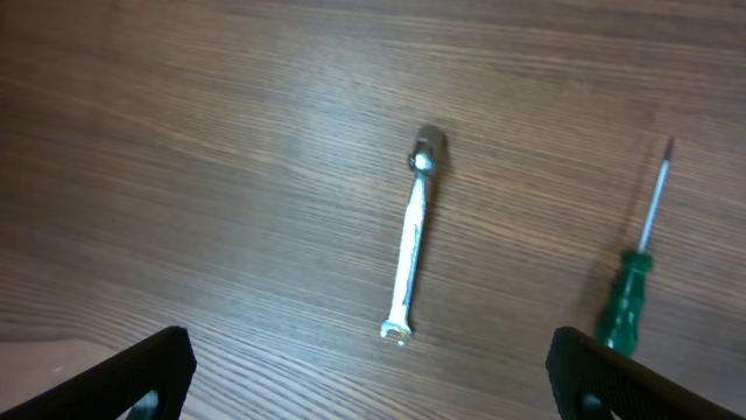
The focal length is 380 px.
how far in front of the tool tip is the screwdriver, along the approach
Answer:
Around 0.088 m.
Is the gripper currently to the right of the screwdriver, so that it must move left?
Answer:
No.
